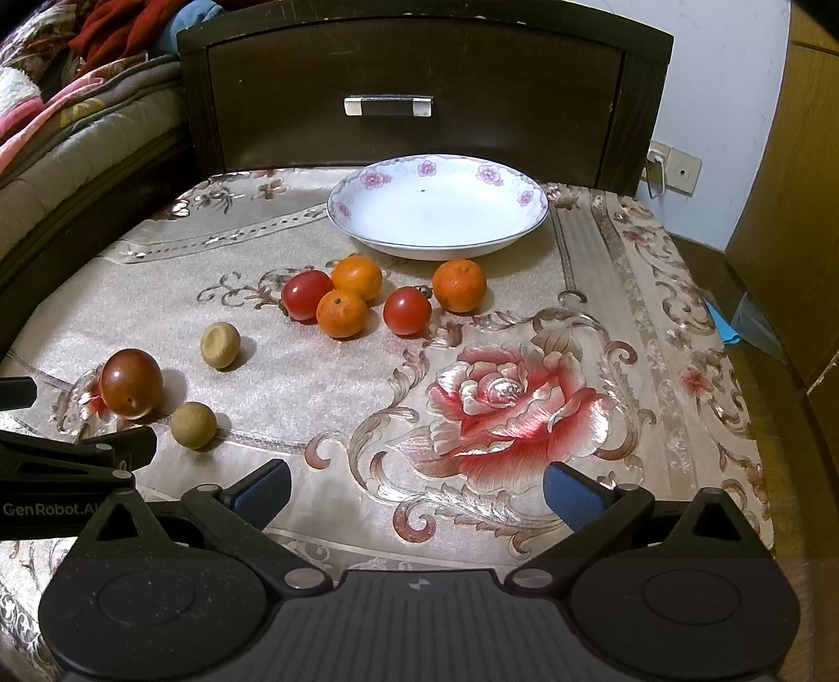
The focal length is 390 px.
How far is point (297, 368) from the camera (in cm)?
22.1
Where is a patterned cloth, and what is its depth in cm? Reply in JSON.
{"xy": [403, 450], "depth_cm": 18.6}
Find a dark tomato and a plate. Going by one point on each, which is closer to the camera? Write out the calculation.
Dark tomato: pixel (301, 294), depth ≈ 23.3 cm
Plate: pixel (426, 206), depth ≈ 33.4 cm
Comparison: 23.3 < 33.4
Closer to the camera: dark tomato
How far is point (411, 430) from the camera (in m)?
0.194
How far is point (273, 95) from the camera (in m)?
0.332
